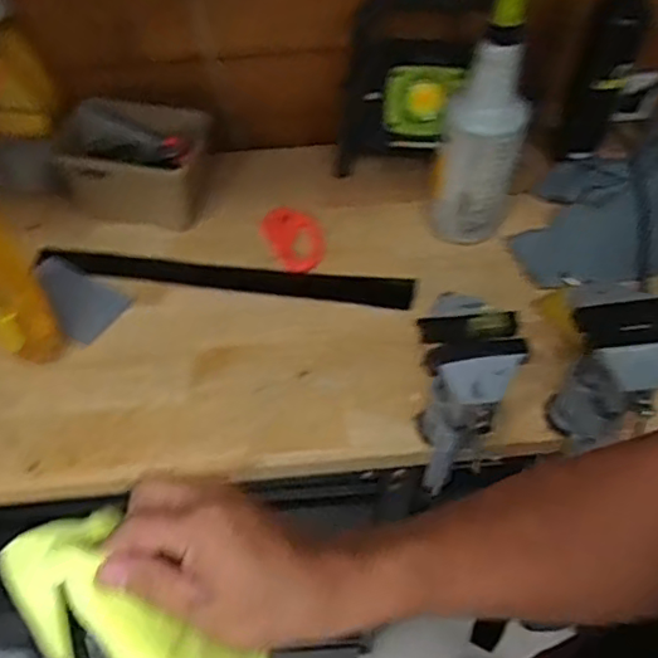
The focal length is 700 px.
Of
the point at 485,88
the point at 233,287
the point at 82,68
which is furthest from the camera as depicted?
the point at 82,68

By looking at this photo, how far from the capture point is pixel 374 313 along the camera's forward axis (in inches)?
29.35

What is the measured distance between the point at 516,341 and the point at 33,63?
2.103 feet

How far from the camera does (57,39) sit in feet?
2.654

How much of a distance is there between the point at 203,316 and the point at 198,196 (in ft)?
0.482

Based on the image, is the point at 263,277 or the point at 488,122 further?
the point at 263,277

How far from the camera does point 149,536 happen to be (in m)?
0.341

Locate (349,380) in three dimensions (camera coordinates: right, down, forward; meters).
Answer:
(0.019, 0.052, 0.695)

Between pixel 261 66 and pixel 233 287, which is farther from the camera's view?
pixel 261 66

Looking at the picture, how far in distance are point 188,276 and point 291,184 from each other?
171 mm

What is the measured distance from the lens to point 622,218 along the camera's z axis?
816 millimetres

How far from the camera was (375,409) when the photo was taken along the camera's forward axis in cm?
67.6

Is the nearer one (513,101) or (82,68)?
(513,101)

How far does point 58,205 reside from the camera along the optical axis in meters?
0.816

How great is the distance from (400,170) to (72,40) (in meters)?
0.409

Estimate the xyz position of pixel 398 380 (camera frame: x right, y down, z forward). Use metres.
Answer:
(0.068, 0.052, 0.694)

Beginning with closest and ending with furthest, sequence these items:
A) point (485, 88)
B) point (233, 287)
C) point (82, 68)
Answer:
point (485, 88) → point (233, 287) → point (82, 68)

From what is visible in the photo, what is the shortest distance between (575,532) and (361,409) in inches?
12.96

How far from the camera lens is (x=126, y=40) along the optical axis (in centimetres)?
83.4

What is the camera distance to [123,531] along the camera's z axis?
0.346 metres

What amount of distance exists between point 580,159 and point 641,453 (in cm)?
54.9

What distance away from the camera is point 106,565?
1.129ft

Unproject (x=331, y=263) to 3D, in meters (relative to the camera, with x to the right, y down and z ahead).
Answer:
(0.002, -0.072, 0.783)
